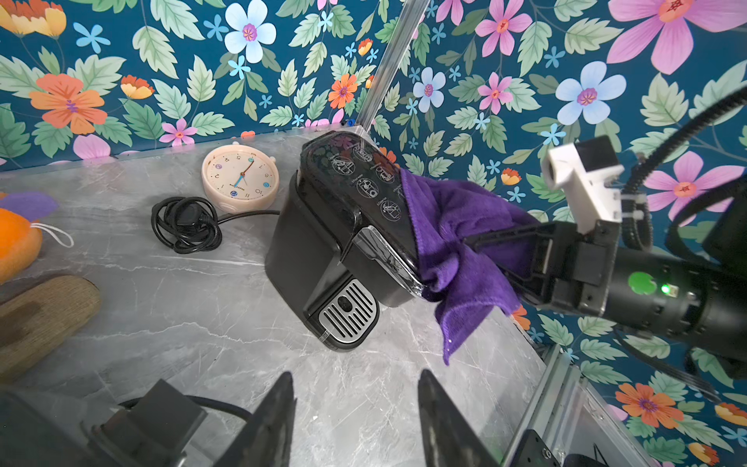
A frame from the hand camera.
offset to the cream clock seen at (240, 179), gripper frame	21.1 centimetres to the left / 3.8 centimetres down / 38.6 centimetres forward
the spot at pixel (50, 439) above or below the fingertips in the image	below
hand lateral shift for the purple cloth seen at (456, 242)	8.8 centimetres to the right
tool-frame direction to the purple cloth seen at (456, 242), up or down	down
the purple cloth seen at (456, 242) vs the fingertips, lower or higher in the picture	higher
